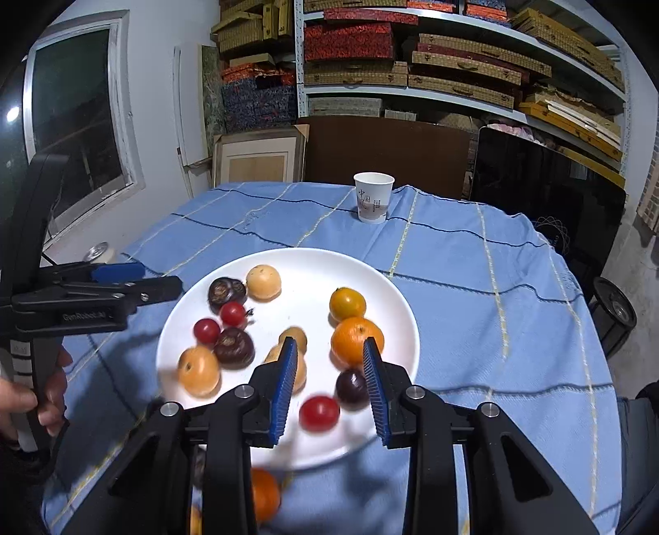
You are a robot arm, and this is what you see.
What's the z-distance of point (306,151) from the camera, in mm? 1237
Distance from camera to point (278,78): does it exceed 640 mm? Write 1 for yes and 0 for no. 1
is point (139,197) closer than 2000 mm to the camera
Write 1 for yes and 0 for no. 1
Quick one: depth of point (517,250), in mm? 382
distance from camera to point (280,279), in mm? 294
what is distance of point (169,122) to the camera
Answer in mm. 1018
